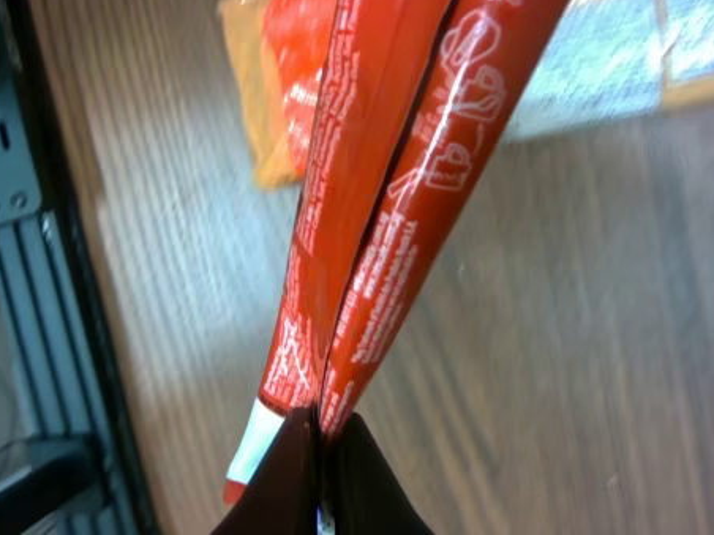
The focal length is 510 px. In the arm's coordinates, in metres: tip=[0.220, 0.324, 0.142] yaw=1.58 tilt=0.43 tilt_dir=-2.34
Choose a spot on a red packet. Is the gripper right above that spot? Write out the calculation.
Red packet: at (386, 204)
Spot straight below the gripper: (432, 284)
Gap right in the image ≈ 0.013 m (measured parallel to the ground, though from here the point appears left of the landing spot)
Gap up in the image ≈ 0.044 m
Image right, in the arm's axes = (cos(yaw), sin(yaw)) = (cos(1.58), sin(1.58)) = (-0.009, 1.000)
Image up, in the arm's axes = (-sin(yaw), cos(yaw)) = (-1.000, -0.009)
Move = gap right × image right + gap up × image up = 0.013 × (-0.009, 1.000) + 0.044 × (-1.000, -0.009) = (-0.044, 0.013) m
New position = tip + move = (0.220, 0.324) + (-0.044, 0.013) = (0.176, 0.337) m
Length of the move = √((-0.044)² + 0.013²) = 0.046 m
Lined up (within 0.02 m)? 0.046 ≥ 0.02, so no
